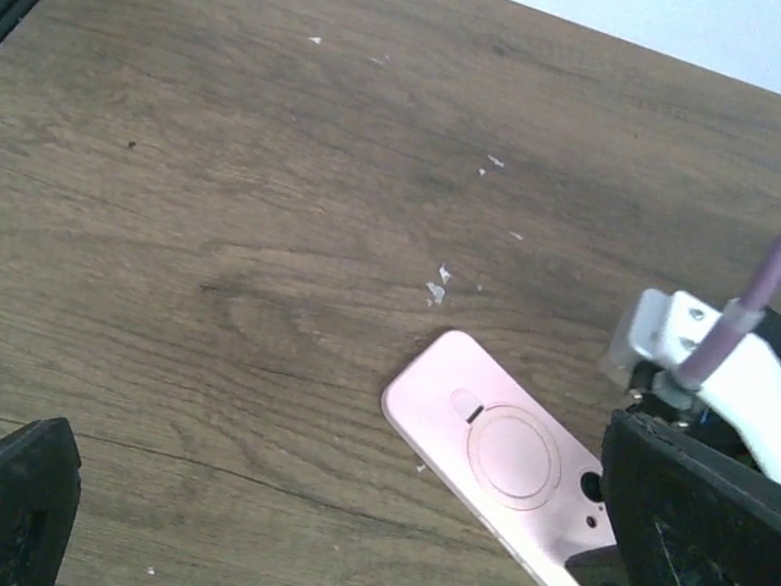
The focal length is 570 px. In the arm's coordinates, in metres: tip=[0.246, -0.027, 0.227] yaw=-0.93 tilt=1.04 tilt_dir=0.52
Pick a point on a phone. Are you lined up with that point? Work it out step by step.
Phone: at (505, 456)
Spot straight below the gripper: (247, 561)
Offset right in the image ≈ 0.137 m
Offset up in the image ≈ 0.052 m
Image right, in the arm's axes = (cos(yaw), sin(yaw)) = (cos(-0.93), sin(-0.93)) = (0.598, -0.802)
Image up, in the arm's axes = (-sin(yaw), cos(yaw)) = (0.802, 0.598)
Move = offset right · image right + offset up · image up = 0.137 · (0.598, -0.802) + 0.052 · (0.802, 0.598) = (0.124, -0.079) m
Goal = tip + move = (0.246, -0.027) + (0.124, -0.079) = (0.370, -0.106) m
Length of the move = √(0.124² + (-0.079)²) = 0.147 m
Lined up (within 0.02 m)? 0.147 ≥ 0.02, so no
